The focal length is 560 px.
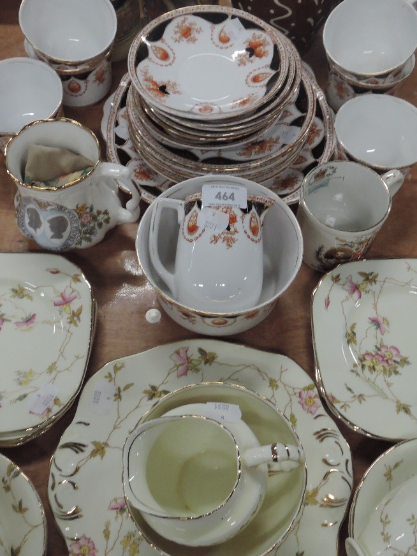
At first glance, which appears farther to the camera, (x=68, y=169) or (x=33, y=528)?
(x=68, y=169)

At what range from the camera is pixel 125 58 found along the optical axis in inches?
34.9

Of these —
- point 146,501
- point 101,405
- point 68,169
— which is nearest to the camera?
point 146,501

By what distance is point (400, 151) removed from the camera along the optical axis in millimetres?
776

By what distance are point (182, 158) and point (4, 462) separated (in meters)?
0.39

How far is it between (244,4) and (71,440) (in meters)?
0.63

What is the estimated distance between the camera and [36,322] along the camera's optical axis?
2.15ft

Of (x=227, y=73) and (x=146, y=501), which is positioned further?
(x=227, y=73)

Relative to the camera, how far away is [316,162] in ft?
2.41

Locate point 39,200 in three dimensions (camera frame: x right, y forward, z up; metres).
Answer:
(-0.19, 0.63, 0.09)

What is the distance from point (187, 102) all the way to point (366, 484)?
0.47 metres

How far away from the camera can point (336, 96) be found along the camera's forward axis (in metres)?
0.80

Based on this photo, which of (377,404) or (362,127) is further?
(362,127)

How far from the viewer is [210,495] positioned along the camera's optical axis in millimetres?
523

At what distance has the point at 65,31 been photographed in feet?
2.75

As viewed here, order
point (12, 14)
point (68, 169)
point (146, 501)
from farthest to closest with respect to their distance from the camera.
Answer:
point (12, 14) → point (68, 169) → point (146, 501)

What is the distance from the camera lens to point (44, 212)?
2.11ft

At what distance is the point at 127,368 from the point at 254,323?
0.15 metres

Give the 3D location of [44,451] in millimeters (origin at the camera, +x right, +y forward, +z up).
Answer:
(-172, 593, -184)

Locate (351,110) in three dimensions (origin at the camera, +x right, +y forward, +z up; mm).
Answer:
(196, 775, 229)

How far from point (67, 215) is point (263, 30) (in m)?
0.34

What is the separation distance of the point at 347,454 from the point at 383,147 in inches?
17.5

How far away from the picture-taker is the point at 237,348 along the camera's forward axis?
1.99ft
